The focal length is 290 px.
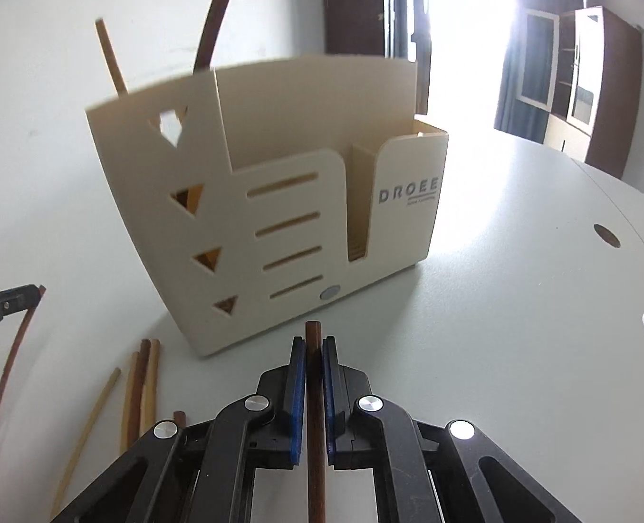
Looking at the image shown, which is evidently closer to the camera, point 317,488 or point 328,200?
point 317,488

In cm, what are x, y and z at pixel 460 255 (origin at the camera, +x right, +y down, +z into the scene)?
(14.5, -0.7, 28.0)

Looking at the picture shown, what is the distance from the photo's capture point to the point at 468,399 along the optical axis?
0.548ft

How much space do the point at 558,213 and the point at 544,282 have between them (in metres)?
0.21

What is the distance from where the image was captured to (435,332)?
0.21 metres

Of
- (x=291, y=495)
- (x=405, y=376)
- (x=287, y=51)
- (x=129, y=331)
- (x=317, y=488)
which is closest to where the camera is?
(x=317, y=488)

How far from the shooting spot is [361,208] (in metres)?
0.20

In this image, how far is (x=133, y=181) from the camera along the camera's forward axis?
0.367ft

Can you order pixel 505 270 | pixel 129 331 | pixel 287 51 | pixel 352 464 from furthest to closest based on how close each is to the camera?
pixel 287 51 → pixel 505 270 → pixel 129 331 → pixel 352 464

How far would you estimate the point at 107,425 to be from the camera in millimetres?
150

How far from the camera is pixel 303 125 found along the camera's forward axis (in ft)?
0.56

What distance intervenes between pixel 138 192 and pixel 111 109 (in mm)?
43

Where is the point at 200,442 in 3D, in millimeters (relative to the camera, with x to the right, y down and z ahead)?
(-35, 51, 66)

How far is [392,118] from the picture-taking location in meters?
0.20

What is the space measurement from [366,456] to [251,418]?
34mm

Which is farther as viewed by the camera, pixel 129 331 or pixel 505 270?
pixel 505 270

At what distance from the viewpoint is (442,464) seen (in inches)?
2.40

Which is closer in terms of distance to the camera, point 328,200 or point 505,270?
point 328,200

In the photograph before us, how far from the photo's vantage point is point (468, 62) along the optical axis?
2197mm

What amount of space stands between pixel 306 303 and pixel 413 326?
0.09 meters

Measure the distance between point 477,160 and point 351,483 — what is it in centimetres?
56.1

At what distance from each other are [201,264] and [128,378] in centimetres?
12.0

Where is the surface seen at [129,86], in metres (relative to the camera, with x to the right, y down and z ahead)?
(-0.566, -0.533, 0.602)
